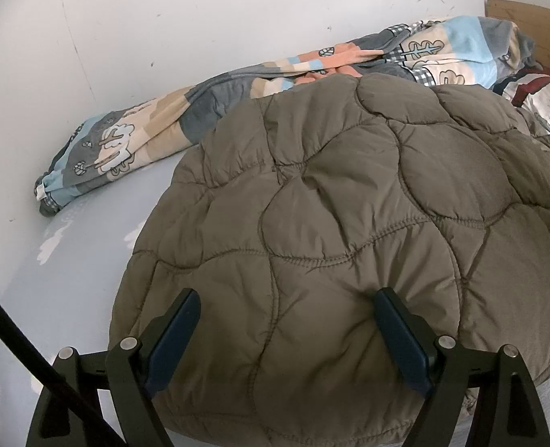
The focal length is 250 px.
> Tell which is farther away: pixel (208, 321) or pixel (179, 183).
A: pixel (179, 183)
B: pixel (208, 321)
A
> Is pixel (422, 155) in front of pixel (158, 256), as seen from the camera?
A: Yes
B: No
A
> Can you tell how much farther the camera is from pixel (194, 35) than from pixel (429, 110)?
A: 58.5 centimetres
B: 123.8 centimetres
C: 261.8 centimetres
A
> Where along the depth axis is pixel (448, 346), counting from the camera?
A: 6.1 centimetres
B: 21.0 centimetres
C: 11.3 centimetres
A
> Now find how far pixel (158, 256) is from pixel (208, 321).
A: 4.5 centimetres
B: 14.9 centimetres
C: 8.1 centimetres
C
